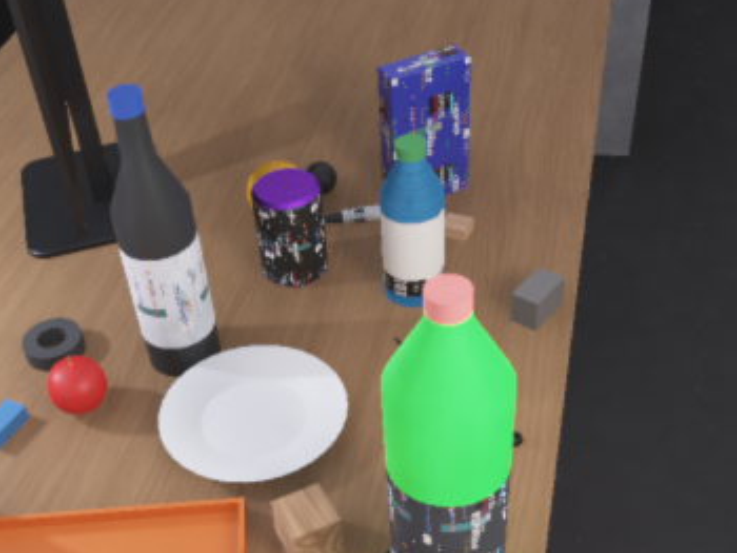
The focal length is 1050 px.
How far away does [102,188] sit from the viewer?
4.224 feet

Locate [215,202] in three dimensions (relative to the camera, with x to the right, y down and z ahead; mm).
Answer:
(-189, -90, 1297)

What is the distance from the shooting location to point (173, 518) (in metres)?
0.907

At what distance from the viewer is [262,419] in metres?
0.997

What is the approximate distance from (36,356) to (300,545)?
1.283 feet

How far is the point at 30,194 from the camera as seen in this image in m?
1.322

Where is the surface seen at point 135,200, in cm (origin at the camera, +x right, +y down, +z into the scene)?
(-20.8, -6.8, 93.3)

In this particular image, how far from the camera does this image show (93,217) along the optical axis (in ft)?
4.173

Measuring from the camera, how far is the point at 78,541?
89.1 cm

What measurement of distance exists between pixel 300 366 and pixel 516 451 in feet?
0.752

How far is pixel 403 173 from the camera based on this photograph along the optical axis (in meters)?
1.038

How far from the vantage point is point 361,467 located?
94.9 cm

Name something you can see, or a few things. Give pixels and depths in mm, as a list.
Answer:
- can (289,226): 1103 mm
- bottle (411,223): 1053 mm
